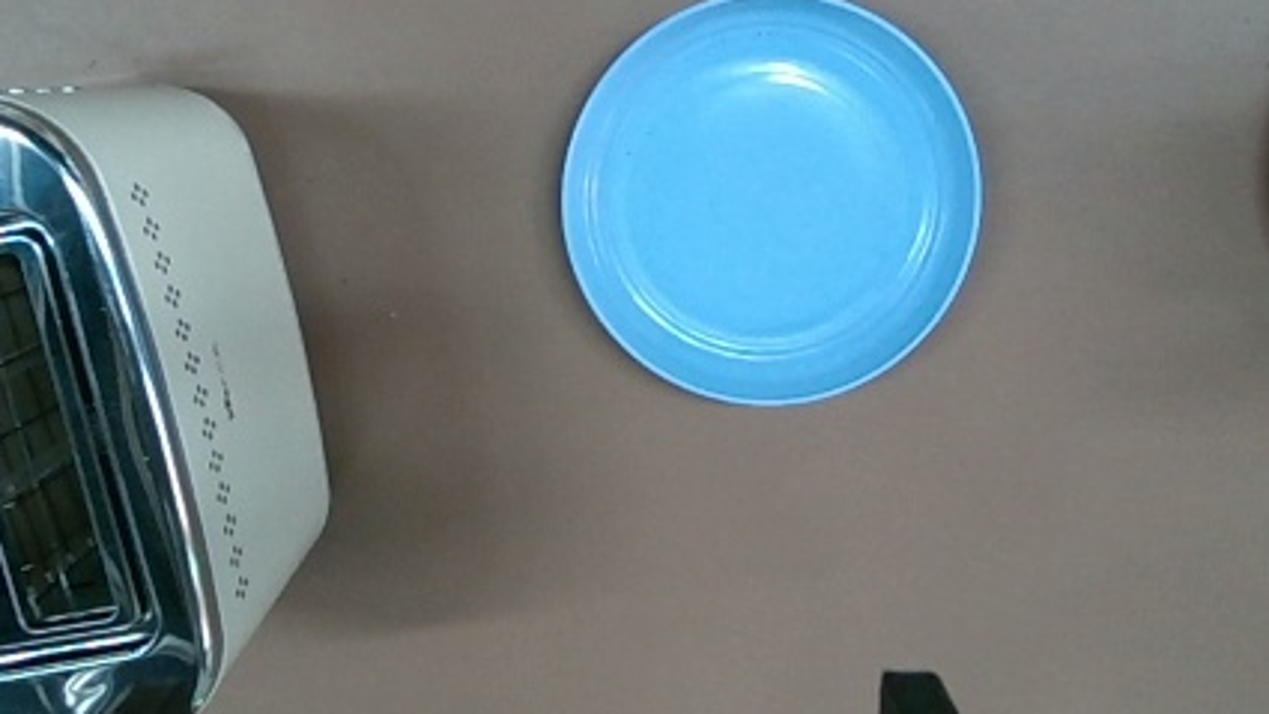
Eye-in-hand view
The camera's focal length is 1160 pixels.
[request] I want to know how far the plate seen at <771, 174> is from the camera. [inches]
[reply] 22.2
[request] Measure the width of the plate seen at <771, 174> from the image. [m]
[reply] 0.200
